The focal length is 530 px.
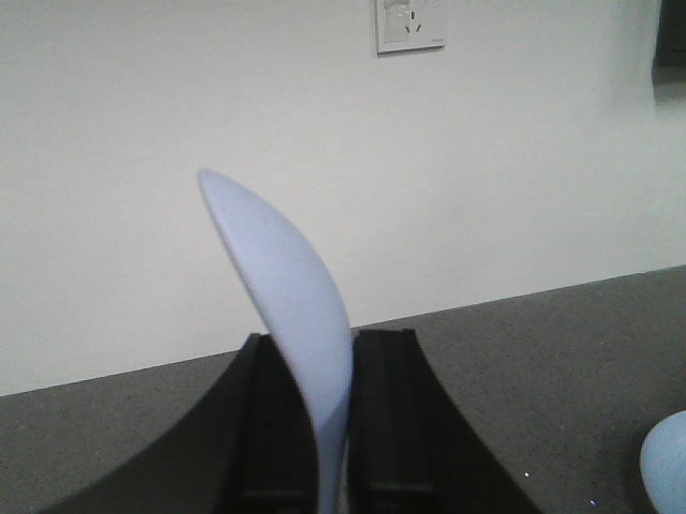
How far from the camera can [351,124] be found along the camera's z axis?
0.643 metres

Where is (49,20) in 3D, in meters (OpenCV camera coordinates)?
(-0.282, -0.215, 0.534)

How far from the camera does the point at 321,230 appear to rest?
68.1 cm

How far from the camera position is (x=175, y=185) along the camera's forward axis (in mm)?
618

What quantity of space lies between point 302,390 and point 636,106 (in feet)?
2.595

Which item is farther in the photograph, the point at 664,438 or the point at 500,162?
the point at 500,162

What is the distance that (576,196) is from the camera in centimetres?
75.6

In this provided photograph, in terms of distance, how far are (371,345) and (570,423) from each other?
0.519m

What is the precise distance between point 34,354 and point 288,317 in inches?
26.33

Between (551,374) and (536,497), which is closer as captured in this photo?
(536,497)

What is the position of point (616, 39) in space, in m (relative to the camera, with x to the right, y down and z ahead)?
(0.368, -0.253, 0.689)

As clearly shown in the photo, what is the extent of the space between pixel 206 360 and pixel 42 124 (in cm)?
34.1

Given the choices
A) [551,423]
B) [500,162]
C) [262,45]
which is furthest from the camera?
[500,162]

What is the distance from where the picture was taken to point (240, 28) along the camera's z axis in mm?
578

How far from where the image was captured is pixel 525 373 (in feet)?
2.037

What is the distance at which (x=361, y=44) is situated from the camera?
2.012 ft

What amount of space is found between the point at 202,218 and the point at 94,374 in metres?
0.244

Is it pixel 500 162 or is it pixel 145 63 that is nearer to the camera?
pixel 145 63

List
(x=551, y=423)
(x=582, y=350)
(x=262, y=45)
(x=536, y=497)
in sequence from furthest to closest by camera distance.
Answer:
(x=582, y=350) → (x=262, y=45) → (x=551, y=423) → (x=536, y=497)

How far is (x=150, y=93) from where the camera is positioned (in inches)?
22.78

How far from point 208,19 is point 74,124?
0.182 metres

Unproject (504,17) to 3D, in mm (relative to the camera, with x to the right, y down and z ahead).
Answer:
(209, -262, 643)

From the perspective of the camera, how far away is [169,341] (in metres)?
0.684
